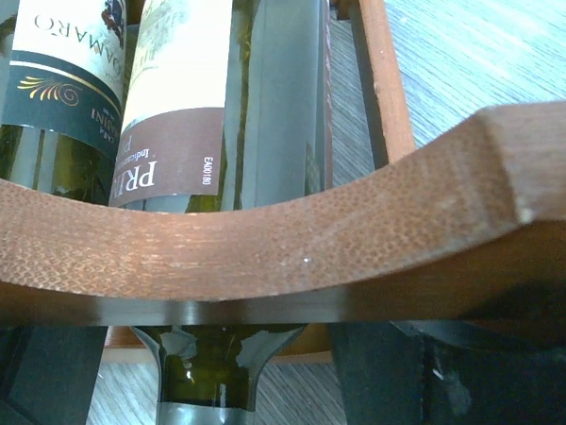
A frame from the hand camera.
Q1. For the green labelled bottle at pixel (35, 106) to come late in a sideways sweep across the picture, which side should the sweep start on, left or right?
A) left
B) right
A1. B

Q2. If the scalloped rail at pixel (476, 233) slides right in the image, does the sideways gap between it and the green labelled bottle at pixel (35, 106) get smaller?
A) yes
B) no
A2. B

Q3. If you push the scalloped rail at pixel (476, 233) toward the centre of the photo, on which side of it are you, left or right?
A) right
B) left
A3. A

